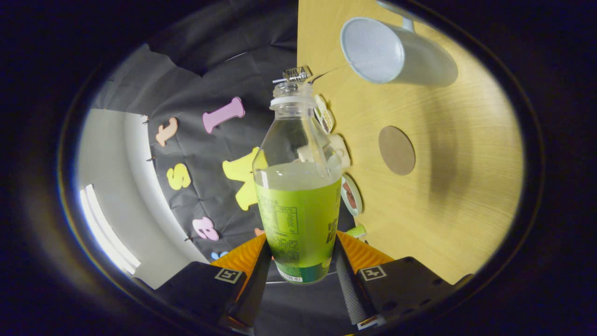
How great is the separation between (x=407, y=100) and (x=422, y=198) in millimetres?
208

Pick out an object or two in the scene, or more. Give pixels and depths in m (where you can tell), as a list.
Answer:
- white cup [386, 51]
- wooden table [447, 186]
- clear bottle [299, 196]
- round brown coaster [396, 150]: 0.268 m

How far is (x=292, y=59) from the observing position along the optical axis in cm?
63.5

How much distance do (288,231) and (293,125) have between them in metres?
0.079

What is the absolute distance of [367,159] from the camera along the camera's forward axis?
1.518 ft

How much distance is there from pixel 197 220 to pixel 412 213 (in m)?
1.224

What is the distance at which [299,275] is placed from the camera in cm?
10.6

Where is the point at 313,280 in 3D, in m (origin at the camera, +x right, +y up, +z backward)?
(0.011, -0.127, -0.111)

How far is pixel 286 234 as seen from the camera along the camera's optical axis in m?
0.094

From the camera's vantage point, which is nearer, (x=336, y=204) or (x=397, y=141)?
(x=336, y=204)

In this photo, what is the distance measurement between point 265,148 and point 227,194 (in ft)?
2.836

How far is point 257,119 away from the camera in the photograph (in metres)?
0.735

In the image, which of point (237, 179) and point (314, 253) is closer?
point (314, 253)

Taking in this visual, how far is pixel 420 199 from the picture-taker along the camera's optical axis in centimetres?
22.9

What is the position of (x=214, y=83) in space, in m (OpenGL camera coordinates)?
(-0.542, 0.615, -0.645)

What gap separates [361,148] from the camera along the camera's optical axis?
46.6 centimetres

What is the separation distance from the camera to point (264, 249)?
10.9 cm

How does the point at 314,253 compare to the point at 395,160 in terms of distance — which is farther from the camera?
the point at 395,160
